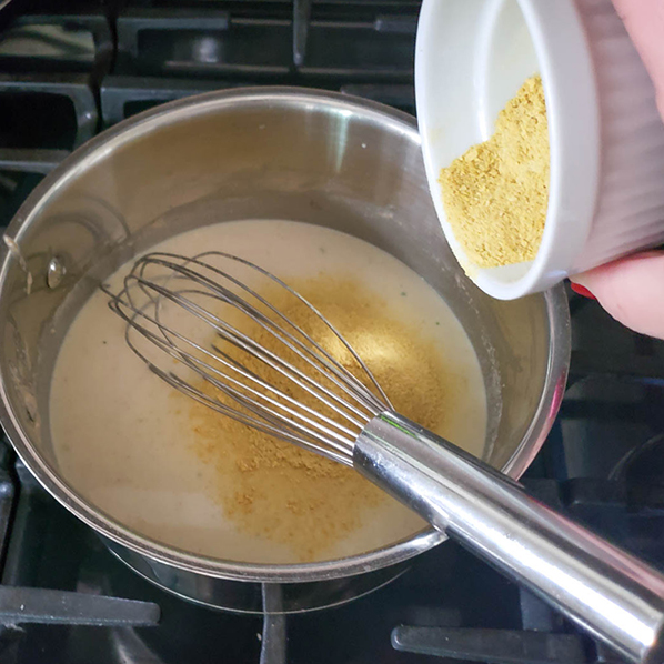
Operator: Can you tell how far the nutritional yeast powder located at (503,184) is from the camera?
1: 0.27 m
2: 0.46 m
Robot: 1
